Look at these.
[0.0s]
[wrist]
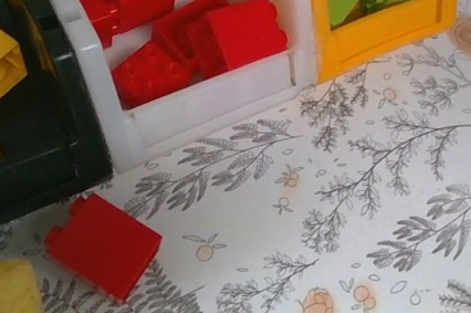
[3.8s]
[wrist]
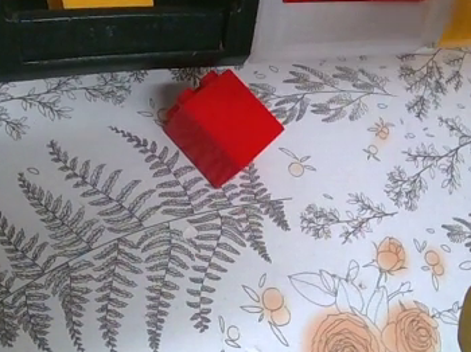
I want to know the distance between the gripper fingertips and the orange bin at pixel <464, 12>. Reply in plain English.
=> The distance separating the orange bin at pixel <464, 12> from the fingertips is 26.6 cm.
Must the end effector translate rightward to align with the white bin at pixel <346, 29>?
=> yes
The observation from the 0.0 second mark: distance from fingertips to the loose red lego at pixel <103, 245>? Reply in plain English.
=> The distance from the fingertips to the loose red lego at pixel <103, 245> is 14.9 cm.
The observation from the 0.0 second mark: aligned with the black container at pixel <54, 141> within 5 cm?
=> no
